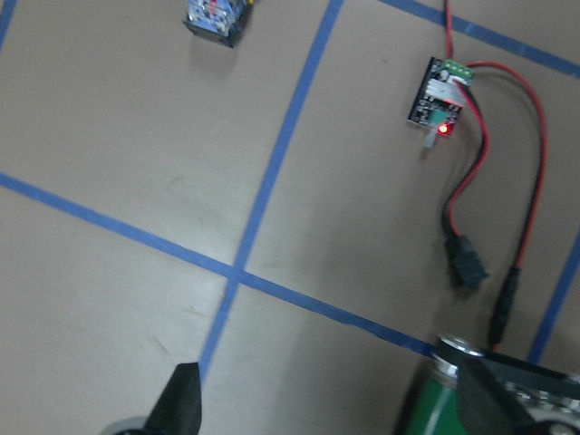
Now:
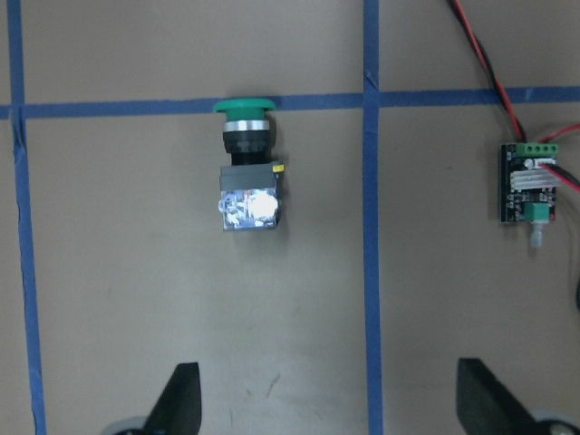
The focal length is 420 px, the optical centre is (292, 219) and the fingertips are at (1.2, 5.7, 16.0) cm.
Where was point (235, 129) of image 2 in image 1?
out of view
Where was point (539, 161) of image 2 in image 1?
[454, 78]
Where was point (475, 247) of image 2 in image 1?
[380, 134]
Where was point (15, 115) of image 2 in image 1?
out of view
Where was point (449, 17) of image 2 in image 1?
out of view
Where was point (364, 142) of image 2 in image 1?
[326, 13]
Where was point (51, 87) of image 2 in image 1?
out of view
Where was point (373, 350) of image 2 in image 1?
[267, 184]
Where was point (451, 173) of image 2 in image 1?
[385, 66]
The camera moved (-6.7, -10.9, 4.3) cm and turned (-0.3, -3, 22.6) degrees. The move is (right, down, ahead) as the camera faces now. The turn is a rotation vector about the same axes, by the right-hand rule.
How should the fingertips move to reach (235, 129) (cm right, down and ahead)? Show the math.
Match in image 1: out of view, so can't triangulate
Estimated depth ≈ 24.8 cm
Right of the camera = (x - centre x) · depth / focal length = (235 - 292) · 24.8 / 420 = -3.4 cm
Down from the camera = (y - centre y) · depth / focal length = (129 - 219) · 24.8 / 420 = -5.3 cm
From the fingertips = (right, down, depth) - fingertips = (-3.4, -5.3, 24.8) - (1.2, 5.7, 16.0) = (-4.6, -11.0, 8.8) cm
Between the fingers? no
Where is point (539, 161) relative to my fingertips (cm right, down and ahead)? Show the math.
Match in image 1: (454, 78)
Lens distortion: small
Without the rotation = (454, 78) rotated by (0.3, 3, -22.6) degrees = (410, 16)
Parallax in y = 16 - 161 = -145 px
Pixels from centre = 16 - 219 = -203 px
Depth = (focal length · move down - pixels from centre · move ahead) / parallax = (420 · (-10.9) - (-203) · 4.3) / (-145) = (-4578 - (-872.9)) / (-145) = -3705.1 / (-145) = 25.6 cm
Right of the camera = (x - centre x) · depth / focal length = (539 - 292) · 25.6 / 420 = 15.1 cm
Down from the camera = (y - centre y) · depth / focal length = (161 - 219) · 25.6 / 420 = -3.5 cm
From the fingertips = (right, down, depth) - fingertips = (15.1, -3.5, 25.6) - (1.2, 5.7, 16.0) = (13.9, -9.2, 9.6) cm
Between the fingers? no
